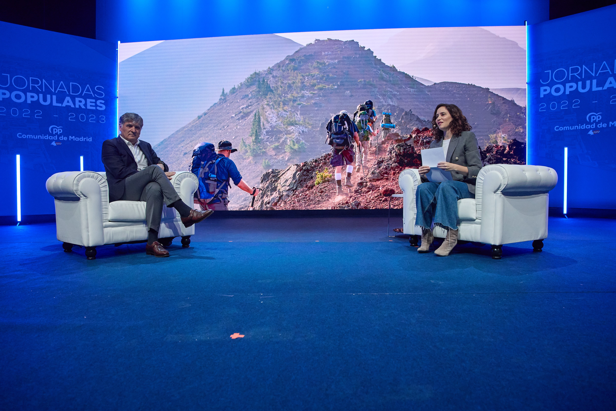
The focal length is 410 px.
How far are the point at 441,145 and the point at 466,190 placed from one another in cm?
47

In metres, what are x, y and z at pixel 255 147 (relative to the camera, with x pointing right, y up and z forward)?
(-0.89, 0.98, 6.89)

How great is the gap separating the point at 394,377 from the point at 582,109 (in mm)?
6670

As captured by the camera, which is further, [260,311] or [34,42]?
[34,42]

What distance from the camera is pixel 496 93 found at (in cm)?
668

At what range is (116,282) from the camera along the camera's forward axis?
7.05 feet

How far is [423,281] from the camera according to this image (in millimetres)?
2082

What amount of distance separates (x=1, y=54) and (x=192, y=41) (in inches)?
107

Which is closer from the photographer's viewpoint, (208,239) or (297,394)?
(297,394)

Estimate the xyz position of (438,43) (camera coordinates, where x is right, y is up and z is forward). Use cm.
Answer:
(216, 267, 674)

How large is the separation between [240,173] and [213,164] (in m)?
0.47

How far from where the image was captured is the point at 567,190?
6.27 meters

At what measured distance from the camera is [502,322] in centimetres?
145

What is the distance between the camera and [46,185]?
331cm

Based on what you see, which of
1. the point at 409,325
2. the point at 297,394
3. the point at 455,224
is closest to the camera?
the point at 297,394

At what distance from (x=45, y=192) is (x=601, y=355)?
22.5 ft

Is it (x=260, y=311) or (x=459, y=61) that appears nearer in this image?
(x=260, y=311)

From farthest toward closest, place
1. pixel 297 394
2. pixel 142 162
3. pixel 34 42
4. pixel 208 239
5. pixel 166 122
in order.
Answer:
pixel 166 122
pixel 34 42
pixel 208 239
pixel 142 162
pixel 297 394

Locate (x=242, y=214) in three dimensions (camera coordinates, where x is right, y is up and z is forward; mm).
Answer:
(-1087, -144, 6801)

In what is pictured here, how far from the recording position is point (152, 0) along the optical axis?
22.3 feet

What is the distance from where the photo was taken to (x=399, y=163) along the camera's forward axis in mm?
6801

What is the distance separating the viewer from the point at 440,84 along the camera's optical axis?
22.1ft

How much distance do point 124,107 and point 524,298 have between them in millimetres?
6856
